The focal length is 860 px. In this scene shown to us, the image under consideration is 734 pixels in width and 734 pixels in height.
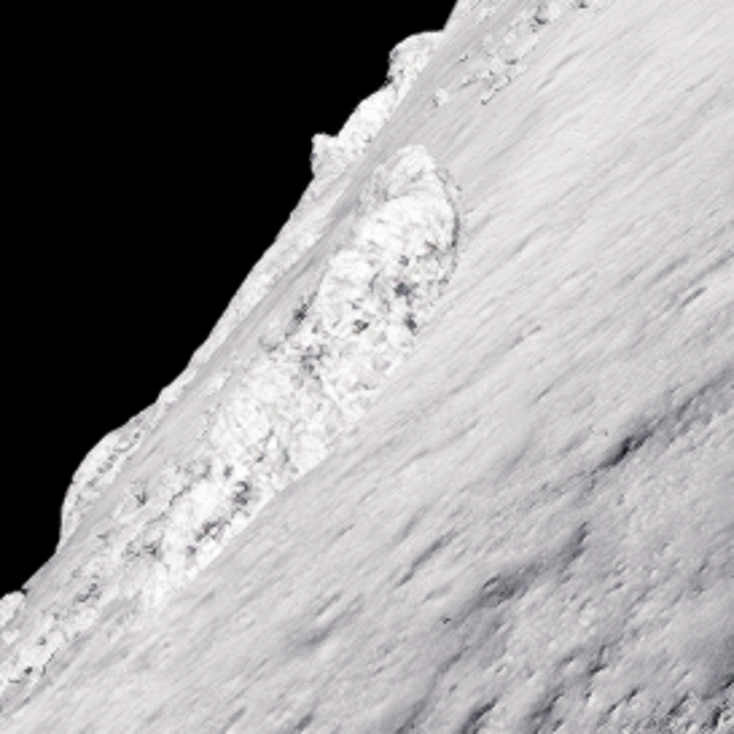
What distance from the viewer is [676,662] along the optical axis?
6.97 metres

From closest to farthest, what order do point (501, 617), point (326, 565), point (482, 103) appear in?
point (501, 617) < point (326, 565) < point (482, 103)

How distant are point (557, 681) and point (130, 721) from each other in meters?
10.7

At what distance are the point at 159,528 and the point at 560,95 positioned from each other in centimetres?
1643

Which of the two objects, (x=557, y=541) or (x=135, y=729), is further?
(x=135, y=729)

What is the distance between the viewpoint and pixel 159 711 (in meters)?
15.5

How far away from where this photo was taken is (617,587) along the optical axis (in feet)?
27.4

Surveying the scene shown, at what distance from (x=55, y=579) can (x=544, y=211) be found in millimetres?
19164

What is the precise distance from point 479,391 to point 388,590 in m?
4.34

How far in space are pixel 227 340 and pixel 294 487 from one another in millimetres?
16716

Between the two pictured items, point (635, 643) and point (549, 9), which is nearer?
point (635, 643)

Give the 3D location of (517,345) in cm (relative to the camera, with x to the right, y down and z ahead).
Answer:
(277, -45, 1557)

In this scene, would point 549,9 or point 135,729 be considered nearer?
point 135,729

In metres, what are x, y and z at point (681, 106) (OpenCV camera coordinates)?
(7.05, -5.87, 18.51)

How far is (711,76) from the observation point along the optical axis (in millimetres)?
18553

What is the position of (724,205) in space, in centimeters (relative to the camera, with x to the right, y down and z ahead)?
(582, -265, 1355)

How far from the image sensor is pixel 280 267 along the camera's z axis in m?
34.1

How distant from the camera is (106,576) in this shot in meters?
23.1

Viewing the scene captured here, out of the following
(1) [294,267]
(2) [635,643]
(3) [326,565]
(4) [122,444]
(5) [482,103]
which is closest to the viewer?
(2) [635,643]

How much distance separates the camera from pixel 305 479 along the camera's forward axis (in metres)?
18.5

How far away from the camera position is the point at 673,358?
1108cm

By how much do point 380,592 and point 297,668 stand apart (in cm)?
166

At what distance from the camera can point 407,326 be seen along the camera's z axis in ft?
64.1
